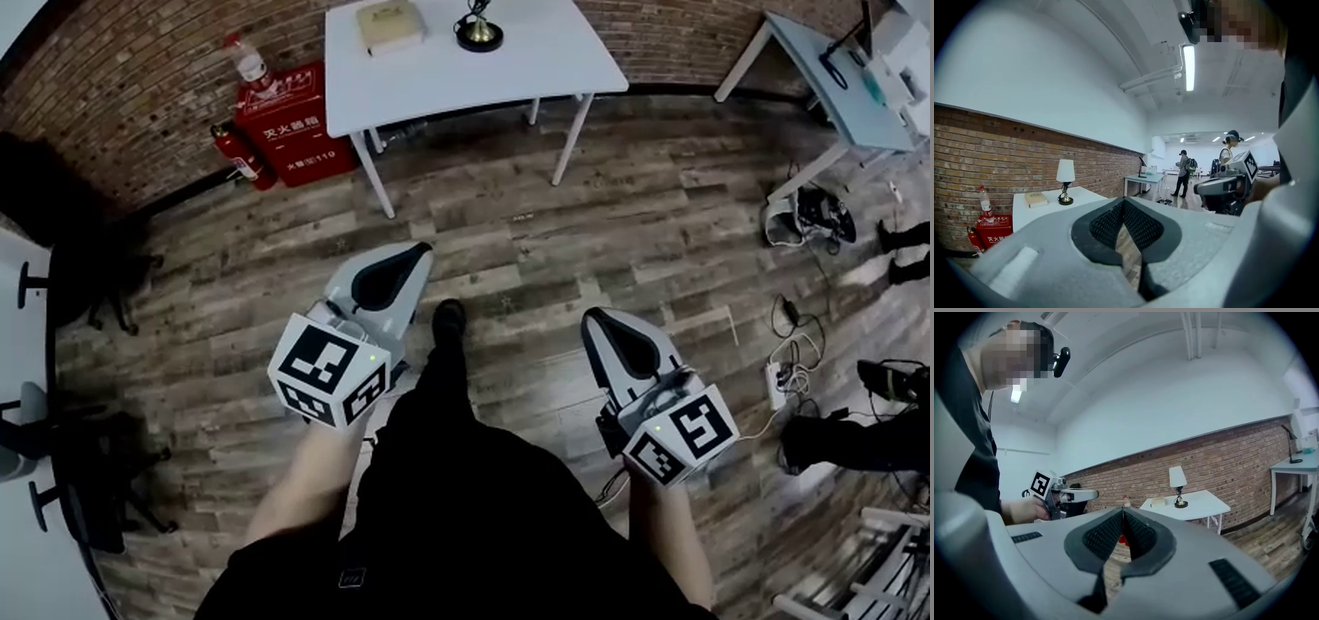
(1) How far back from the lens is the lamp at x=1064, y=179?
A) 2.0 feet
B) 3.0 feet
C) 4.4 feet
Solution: A) 2.0 feet
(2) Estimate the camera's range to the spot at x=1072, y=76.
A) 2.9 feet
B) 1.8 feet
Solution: A) 2.9 feet
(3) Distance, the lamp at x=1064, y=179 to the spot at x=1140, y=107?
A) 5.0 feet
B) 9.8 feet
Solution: B) 9.8 feet
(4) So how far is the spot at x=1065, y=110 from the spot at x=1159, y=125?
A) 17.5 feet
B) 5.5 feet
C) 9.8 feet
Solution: C) 9.8 feet
